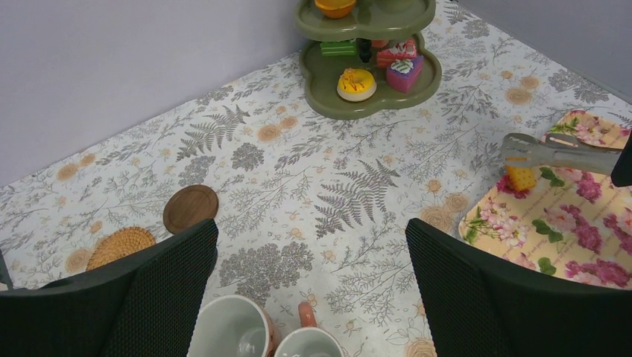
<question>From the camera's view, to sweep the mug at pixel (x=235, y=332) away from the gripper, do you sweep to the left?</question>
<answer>yes</answer>
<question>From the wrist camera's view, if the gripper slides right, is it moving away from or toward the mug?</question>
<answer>away from</answer>
